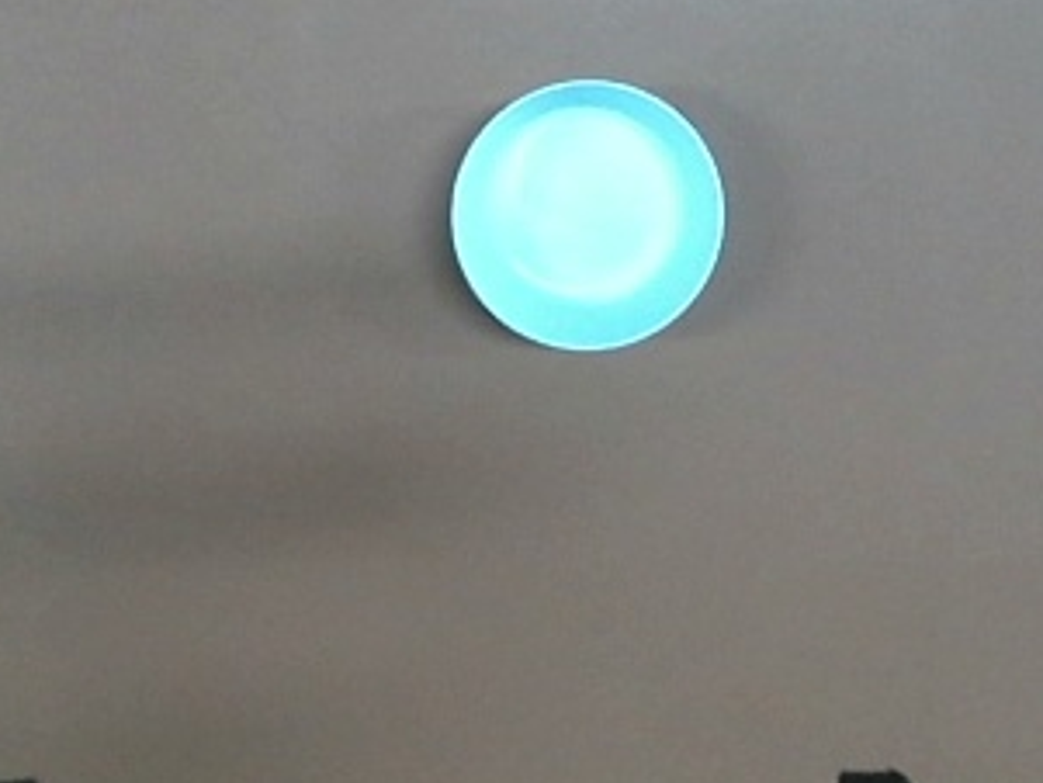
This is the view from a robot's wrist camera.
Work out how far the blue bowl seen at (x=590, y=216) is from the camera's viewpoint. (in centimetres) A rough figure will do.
62 centimetres.
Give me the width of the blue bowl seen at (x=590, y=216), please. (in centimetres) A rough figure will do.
Probably around 12 centimetres.
